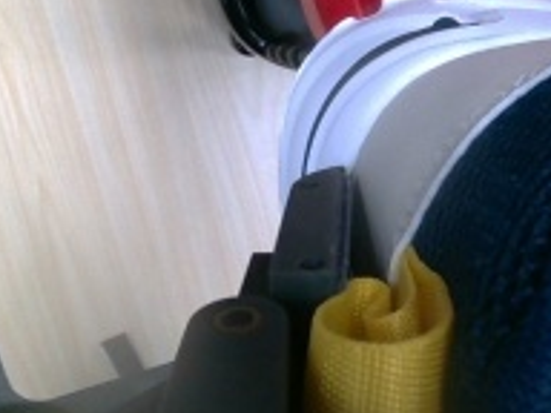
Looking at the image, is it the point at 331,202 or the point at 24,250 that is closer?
the point at 331,202

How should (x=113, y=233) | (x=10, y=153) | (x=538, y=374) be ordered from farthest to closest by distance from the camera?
(x=113, y=233) → (x=10, y=153) → (x=538, y=374)

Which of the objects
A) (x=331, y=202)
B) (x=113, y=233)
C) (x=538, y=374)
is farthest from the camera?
(x=113, y=233)

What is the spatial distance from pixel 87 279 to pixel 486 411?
0.49 meters

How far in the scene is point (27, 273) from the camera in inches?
20.33

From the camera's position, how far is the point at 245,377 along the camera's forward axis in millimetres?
65

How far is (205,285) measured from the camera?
547 mm

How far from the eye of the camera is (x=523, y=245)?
0.222ft

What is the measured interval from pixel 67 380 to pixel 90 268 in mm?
101

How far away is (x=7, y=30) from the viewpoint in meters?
0.46

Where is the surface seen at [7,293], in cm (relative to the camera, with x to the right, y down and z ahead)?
(-20.5, 6.7, 51.8)

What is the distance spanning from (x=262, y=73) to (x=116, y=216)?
0.16 m

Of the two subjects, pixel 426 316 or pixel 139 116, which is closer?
pixel 426 316

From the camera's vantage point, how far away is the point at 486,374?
0.07 meters

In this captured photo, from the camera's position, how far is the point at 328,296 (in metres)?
0.08

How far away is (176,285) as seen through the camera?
543 millimetres

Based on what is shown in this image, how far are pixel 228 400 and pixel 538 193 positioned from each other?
4.0 centimetres

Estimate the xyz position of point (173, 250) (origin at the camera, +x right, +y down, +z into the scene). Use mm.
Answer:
(-82, 36, 533)

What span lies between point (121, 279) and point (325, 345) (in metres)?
0.48

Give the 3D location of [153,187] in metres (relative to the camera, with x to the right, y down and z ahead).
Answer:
(-0.095, -0.015, 0.515)

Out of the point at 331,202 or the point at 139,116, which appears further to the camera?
the point at 139,116

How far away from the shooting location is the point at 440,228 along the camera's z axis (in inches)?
3.17
